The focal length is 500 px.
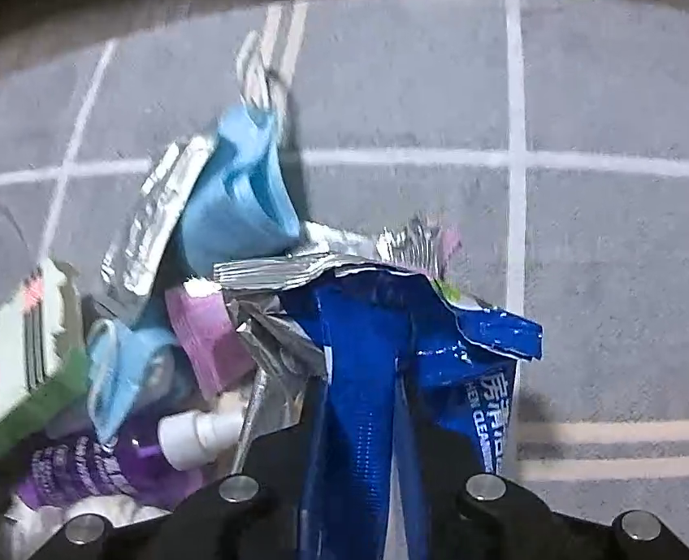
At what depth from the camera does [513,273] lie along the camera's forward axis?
0.646 feet

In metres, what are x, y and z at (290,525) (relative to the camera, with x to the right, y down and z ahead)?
(-0.009, 0.039, 0.072)

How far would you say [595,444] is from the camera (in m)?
0.172

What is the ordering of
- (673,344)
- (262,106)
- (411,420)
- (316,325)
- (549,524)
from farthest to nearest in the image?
(262,106), (673,344), (316,325), (411,420), (549,524)

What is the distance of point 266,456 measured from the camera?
3.50 inches

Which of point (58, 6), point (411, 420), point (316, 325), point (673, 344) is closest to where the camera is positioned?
point (411, 420)

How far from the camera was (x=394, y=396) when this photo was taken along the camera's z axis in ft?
0.390

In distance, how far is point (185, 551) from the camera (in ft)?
0.207

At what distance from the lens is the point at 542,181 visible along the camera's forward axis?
20.3 cm

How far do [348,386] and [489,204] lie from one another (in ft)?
0.398

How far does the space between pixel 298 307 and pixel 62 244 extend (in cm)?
19.1

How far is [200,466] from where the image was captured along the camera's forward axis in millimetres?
194

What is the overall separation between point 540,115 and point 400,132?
2.62 inches

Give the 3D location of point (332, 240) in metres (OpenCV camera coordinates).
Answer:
(-0.005, -0.017, 0.208)

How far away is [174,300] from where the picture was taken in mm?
195

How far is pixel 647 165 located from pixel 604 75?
0.052 m

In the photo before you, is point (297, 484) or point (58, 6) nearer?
point (297, 484)

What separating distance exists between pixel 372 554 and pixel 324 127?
0.186m

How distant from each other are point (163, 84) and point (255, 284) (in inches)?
7.69

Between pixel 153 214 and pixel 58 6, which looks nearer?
pixel 153 214

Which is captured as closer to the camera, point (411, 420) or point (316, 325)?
point (411, 420)

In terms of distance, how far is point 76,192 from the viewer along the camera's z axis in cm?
25.3

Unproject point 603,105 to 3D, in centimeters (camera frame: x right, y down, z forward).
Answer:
(12.2, -8.3, 20.4)
